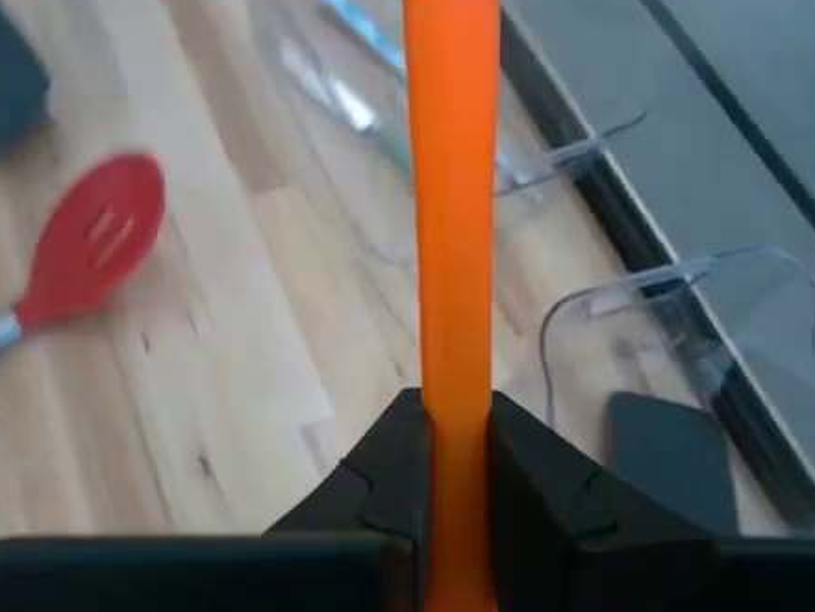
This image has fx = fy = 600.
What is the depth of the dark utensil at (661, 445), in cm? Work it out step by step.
Actual size: about 8.8 cm
Edges: (604, 413), (734, 486)
Size in pixels = sqrt((734 - 604)^2 + (486 - 413)^2) = 149 px
Distance from the camera = focal length * actual size / size in pixels = 600 * 8.8 / 149 = 35.4 cm
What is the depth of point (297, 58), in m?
0.435
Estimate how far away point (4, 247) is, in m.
0.337
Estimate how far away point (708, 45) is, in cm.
201.6
